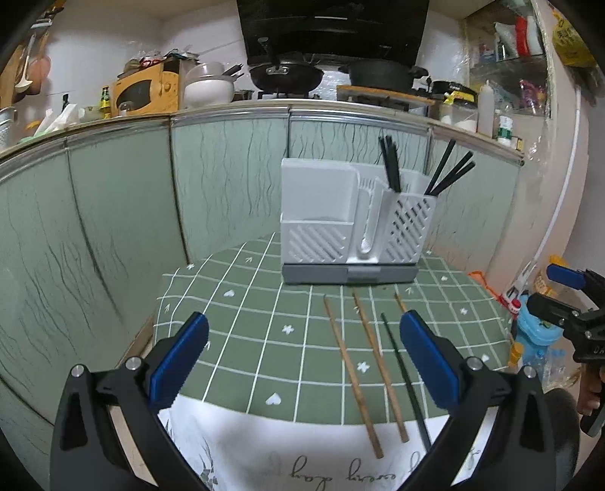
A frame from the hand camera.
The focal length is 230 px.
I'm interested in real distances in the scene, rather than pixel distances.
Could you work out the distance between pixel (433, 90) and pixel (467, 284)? 39.5 in.
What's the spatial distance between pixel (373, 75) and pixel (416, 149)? 15.4 in.
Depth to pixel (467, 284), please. 14.9 in.
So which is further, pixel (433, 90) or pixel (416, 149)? Pixel (433, 90).
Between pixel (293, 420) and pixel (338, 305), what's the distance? 7.3 in.
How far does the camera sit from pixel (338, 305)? 13.2 in.
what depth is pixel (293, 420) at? 7.4 in.
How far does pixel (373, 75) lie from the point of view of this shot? 27.4 in.
